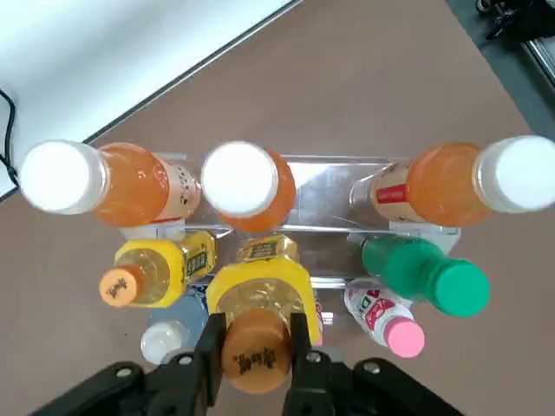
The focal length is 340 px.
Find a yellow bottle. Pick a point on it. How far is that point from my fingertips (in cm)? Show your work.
Where the fingertips would meet: at (260, 327), depth ~ 15.6 cm
Yellow bottle: at (151, 275), depth ~ 26.8 cm
Forward = object depth - fingertip depth = 26.8 - 15.6 = 11.2 cm
Right of the fingertips ~ -9.4 cm
Down from the fingertips ~ -0.2 cm
Straight-line distance = sqrt(forward**2 + right**2 + down**2) = sqrt(11.2**2 + (-9.4)**2 + (-0.2)**2) = 14.6 cm
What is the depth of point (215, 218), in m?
0.36
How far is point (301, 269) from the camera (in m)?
0.20
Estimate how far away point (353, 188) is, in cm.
36.1
